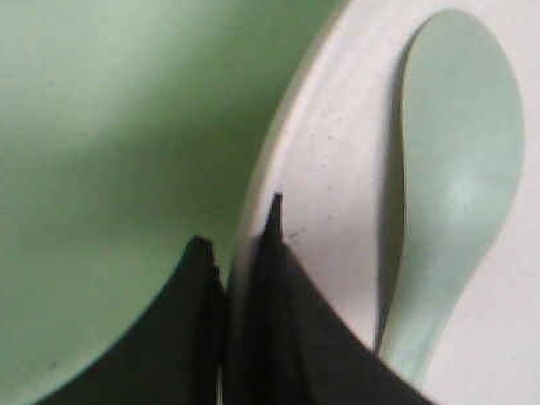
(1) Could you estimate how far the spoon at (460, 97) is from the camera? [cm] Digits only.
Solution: 16.7
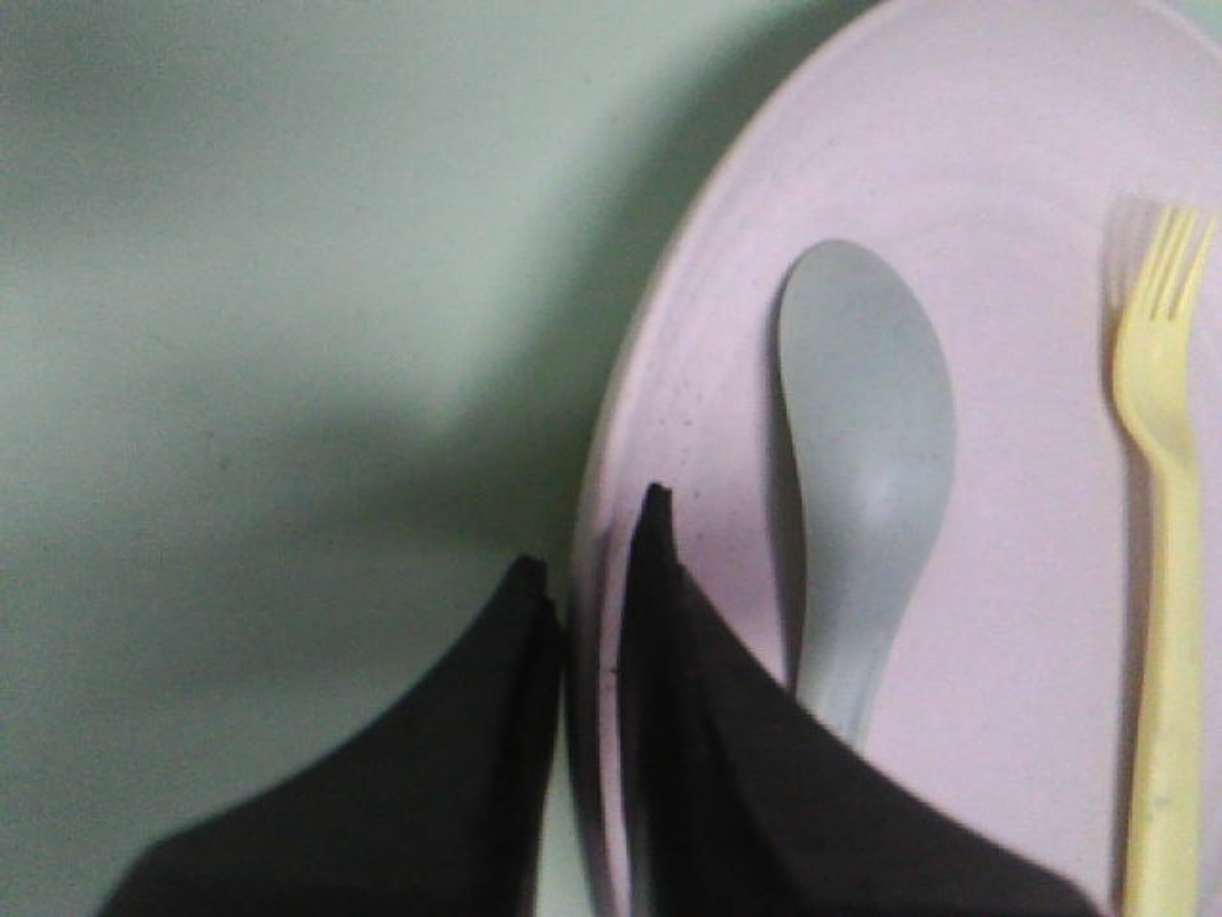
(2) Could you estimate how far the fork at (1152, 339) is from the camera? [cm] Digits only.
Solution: 20.7
